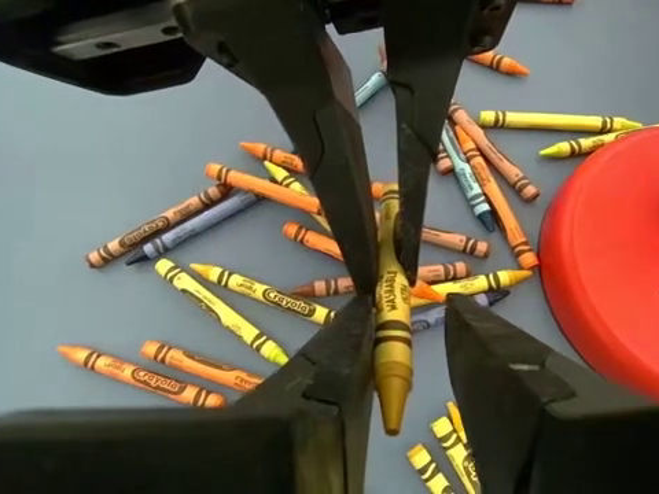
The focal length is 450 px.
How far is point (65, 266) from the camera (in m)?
0.24
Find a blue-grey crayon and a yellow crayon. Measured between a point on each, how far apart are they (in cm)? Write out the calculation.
Blue-grey crayon: pixel (242, 199), depth ~ 24.8 cm
Yellow crayon: pixel (168, 269), depth ~ 23.5 cm
Gap in the image plane ~ 5.2 cm
Depth gap = 24.8 - 23.5 = 1.3 cm
Total distance = sqrt(gap in the image plane**2 + depth gap**2) = sqrt(5.2**2 + 1.3**2) = 5.4 cm
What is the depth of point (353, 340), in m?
0.08
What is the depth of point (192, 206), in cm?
24.8
